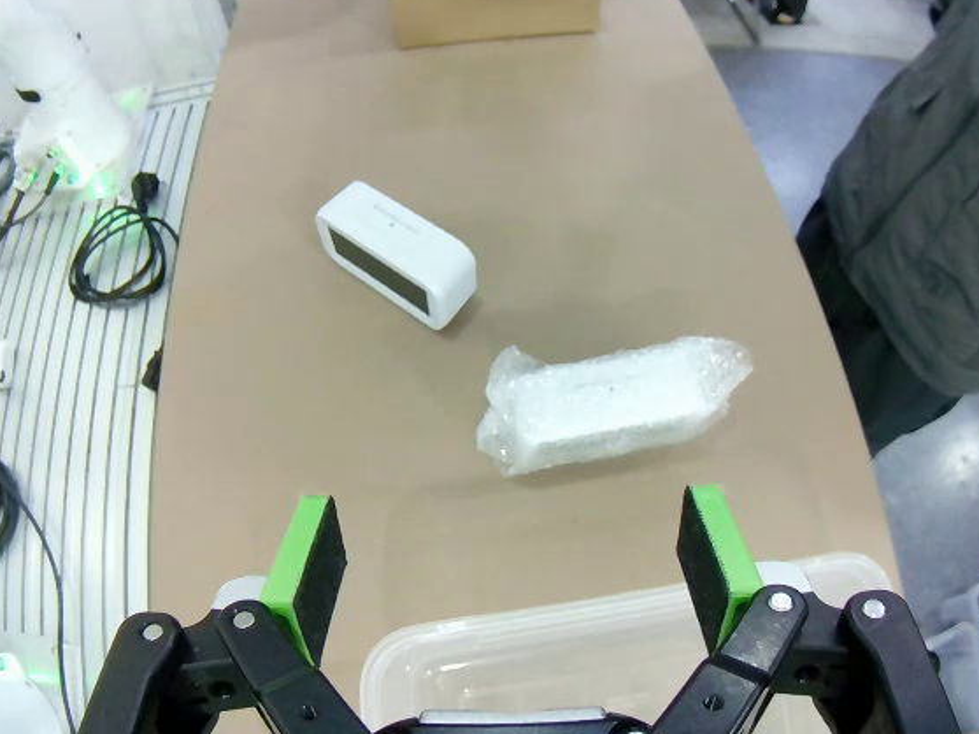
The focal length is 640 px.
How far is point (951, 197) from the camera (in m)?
0.515
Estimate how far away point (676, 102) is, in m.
0.663
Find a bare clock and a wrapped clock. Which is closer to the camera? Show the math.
Bare clock: at (395, 253), depth: about 48.2 cm
Wrapped clock: at (614, 404), depth: about 41.8 cm
Compare the depths: 41.8 < 48.2
Answer: wrapped clock
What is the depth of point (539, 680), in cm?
40.4
